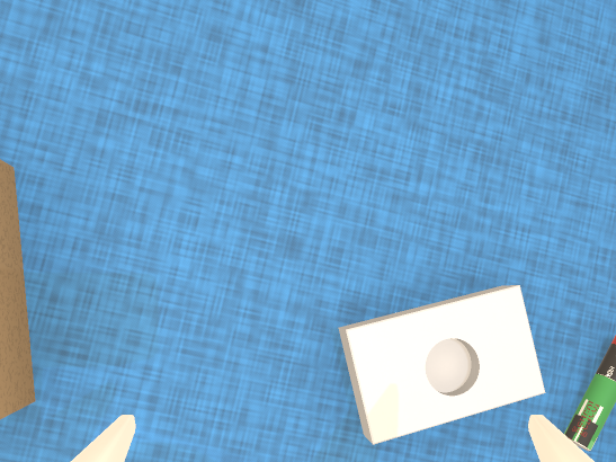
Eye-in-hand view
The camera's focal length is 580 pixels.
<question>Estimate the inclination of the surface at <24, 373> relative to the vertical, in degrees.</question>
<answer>0°</answer>
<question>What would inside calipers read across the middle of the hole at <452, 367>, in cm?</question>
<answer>1.9 centimetres</answer>
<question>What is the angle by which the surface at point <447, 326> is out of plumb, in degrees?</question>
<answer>90°</answer>
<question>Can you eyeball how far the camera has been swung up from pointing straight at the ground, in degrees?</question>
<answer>9°</answer>
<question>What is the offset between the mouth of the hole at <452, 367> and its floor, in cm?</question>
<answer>0.7 centimetres</answer>
